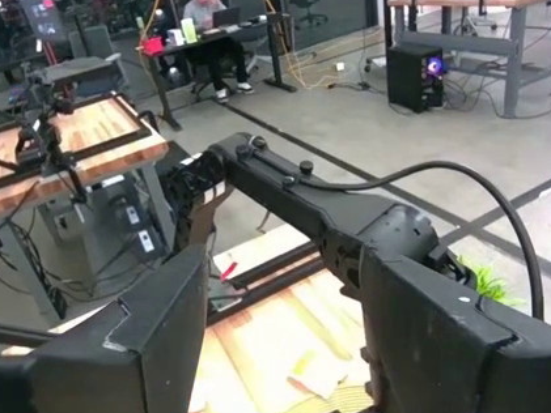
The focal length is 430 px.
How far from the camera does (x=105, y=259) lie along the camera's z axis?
2.101 meters

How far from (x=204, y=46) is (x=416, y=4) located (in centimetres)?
220.8

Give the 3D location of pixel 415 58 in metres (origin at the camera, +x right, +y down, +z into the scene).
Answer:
(1.105, -1.180, 3.398)

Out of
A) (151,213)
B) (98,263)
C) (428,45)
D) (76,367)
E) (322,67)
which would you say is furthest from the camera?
(322,67)

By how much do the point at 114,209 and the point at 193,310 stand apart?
261.2 centimetres

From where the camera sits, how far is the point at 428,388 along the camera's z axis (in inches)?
3.23

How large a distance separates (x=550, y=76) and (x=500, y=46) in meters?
0.815

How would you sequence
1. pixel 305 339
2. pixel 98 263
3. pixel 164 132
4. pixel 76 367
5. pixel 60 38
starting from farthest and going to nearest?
1. pixel 164 132
2. pixel 60 38
3. pixel 98 263
4. pixel 305 339
5. pixel 76 367

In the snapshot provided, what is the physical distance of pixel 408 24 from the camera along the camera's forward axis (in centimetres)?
370.8

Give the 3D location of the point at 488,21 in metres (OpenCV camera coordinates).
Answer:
(1.697, -1.479, 3.426)

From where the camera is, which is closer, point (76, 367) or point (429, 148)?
point (76, 367)

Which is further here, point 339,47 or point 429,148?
point 339,47

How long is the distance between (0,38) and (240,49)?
7.597 feet

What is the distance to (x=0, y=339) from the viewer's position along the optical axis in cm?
59.2

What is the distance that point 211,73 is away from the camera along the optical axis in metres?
4.717

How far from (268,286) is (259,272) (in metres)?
0.043

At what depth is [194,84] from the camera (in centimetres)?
477.1

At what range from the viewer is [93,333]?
0.062 metres

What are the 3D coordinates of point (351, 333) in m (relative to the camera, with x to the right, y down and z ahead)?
(0.122, 0.207, 0.708)

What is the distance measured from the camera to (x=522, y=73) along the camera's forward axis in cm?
323.9

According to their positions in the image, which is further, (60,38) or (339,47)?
(339,47)

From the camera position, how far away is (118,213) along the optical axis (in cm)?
247.5

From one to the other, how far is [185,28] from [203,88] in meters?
1.015
